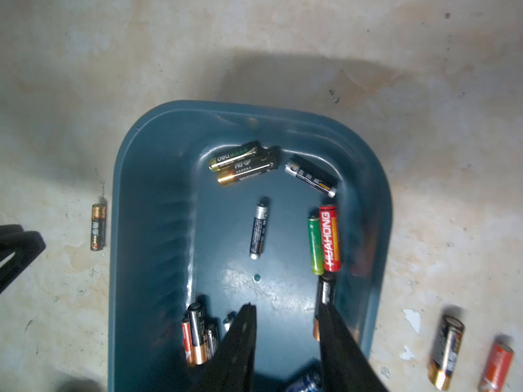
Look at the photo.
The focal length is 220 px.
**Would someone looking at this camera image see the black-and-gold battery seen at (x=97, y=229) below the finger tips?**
no

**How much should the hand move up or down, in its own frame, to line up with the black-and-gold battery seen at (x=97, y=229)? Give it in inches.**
1.5 in down

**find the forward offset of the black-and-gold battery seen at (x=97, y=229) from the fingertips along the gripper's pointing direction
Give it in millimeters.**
about 114 mm

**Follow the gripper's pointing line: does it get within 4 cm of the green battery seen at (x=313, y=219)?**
yes

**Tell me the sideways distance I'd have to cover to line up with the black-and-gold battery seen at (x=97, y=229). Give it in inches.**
7.1 in left

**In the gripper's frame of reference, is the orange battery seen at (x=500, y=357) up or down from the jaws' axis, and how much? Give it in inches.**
3.2 in down

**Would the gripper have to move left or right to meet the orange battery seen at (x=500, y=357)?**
right

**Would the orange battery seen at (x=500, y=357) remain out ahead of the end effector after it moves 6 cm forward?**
no

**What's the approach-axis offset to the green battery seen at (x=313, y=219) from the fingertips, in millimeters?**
about 81 mm

